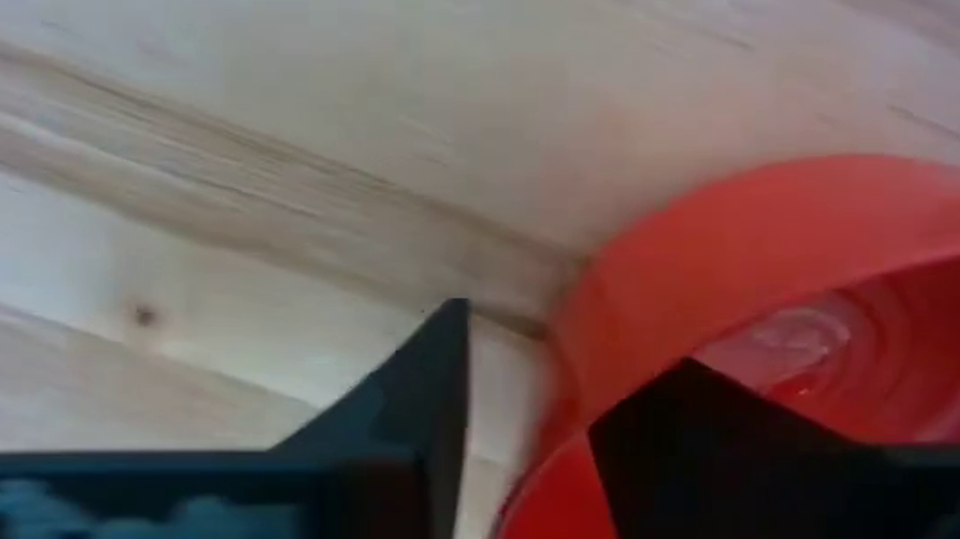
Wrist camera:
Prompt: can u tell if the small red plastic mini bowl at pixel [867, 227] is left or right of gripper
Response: right

